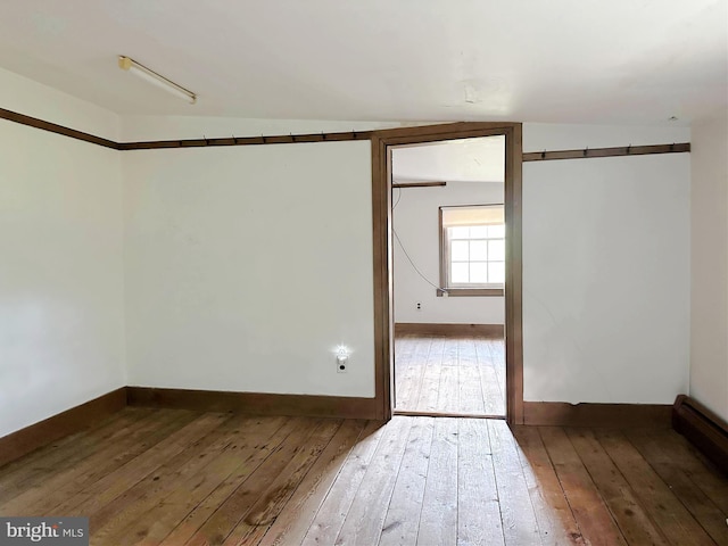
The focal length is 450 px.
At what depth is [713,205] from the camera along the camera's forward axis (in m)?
2.63

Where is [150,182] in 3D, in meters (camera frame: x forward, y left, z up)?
(3.55, 1.68, 0.71)

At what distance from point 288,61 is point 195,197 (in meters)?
1.64

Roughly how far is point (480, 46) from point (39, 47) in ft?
7.11

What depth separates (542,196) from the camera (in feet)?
10.1

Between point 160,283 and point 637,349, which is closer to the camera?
point 637,349

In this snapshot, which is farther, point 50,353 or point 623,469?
point 50,353

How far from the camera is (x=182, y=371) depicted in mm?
3588

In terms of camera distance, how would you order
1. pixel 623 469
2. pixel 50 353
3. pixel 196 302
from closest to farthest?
pixel 623 469 → pixel 50 353 → pixel 196 302

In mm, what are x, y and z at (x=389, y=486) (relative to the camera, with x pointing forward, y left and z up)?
(2350, -133, -1111)

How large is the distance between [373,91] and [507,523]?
2294 millimetres

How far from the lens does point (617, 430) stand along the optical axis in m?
3.00

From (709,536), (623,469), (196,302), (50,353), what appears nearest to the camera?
(709,536)

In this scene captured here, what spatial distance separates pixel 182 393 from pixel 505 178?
2951 millimetres

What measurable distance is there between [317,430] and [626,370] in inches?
83.7

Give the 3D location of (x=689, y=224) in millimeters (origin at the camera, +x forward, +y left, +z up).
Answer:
(2904, -2098, 311)

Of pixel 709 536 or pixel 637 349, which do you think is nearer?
pixel 709 536

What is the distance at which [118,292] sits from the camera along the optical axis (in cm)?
358

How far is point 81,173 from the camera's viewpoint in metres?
3.19

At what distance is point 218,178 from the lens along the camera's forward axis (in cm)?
346

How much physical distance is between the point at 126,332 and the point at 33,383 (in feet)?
2.81

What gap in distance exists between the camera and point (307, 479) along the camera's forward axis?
242 cm

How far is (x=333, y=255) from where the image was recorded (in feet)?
10.9
